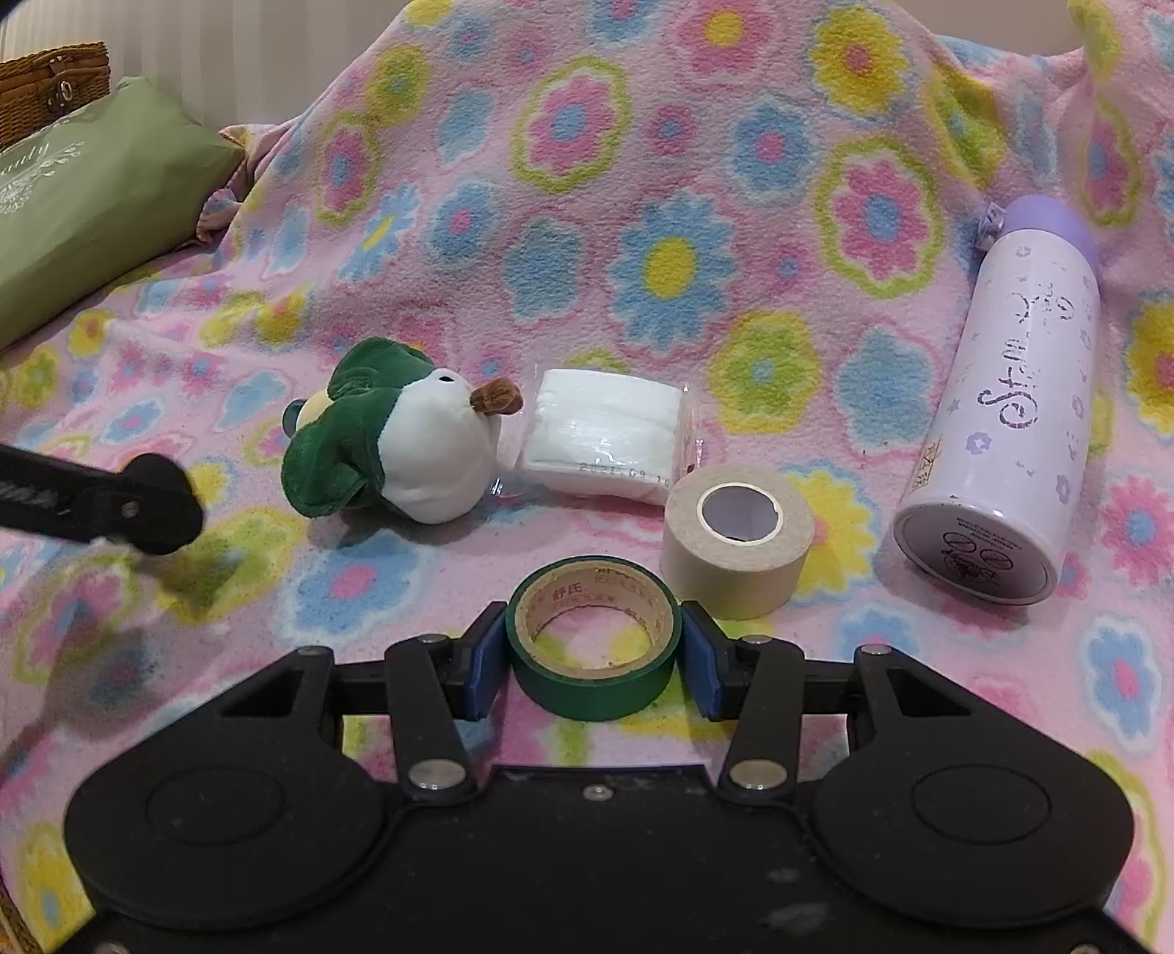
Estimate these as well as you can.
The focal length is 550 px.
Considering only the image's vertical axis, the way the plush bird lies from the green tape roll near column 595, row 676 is up.
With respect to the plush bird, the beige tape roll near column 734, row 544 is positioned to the right in the frame.
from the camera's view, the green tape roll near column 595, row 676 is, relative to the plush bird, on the right.
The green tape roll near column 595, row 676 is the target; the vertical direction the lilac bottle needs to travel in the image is down.
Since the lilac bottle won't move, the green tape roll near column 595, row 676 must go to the right in the image to meet it.
